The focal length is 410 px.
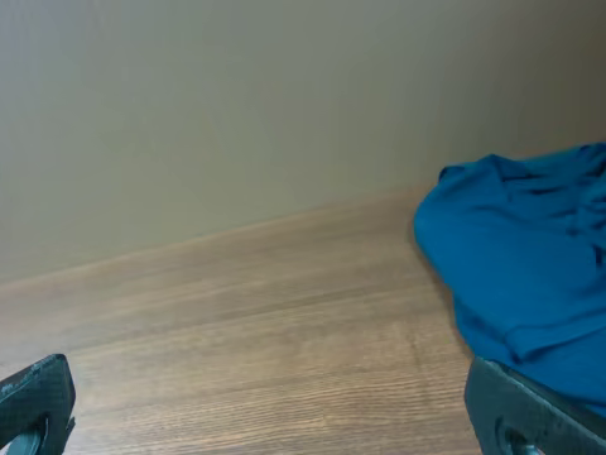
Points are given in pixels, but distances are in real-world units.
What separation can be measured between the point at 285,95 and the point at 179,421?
16.30 inches

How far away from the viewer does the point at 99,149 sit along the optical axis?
1.896ft

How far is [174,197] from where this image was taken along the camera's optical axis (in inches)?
24.33

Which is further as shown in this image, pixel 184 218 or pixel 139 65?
pixel 184 218

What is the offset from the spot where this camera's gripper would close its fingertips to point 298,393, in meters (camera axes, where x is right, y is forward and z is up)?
(0.002, 0.231, -0.097)

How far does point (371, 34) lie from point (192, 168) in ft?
1.002

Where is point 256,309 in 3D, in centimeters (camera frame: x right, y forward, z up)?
(-5.0, 43.9, -8.7)

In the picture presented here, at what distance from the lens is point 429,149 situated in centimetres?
60.1

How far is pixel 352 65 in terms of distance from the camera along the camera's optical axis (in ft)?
1.774

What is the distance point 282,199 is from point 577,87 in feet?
1.415

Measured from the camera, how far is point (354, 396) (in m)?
0.312

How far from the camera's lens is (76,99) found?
1.782 feet

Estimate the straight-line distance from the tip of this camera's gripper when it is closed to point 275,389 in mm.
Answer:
261

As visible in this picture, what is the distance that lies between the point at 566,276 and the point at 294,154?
37.1cm

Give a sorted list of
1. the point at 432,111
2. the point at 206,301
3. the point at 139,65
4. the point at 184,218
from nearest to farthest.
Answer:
1. the point at 206,301
2. the point at 139,65
3. the point at 432,111
4. the point at 184,218

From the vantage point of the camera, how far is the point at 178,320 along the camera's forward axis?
0.454 metres

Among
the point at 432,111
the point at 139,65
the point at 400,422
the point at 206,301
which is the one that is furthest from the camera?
the point at 432,111

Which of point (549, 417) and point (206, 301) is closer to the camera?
point (549, 417)

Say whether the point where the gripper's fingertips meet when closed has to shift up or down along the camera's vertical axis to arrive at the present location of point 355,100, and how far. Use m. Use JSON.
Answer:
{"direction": "up", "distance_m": 0.208}

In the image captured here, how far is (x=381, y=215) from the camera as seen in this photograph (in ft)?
1.841

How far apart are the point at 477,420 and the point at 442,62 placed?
1.769ft

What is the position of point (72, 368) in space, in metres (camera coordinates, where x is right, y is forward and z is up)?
(-0.246, 0.422, -0.150)

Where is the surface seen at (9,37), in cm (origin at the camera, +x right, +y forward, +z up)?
(-38.1, 50.3, 24.7)

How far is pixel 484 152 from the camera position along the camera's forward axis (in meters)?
0.607

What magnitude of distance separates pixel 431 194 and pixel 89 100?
476 mm

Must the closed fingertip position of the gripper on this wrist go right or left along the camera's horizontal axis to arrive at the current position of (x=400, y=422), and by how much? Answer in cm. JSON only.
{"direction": "right", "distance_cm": 7.3}

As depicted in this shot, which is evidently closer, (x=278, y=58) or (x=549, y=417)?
(x=549, y=417)
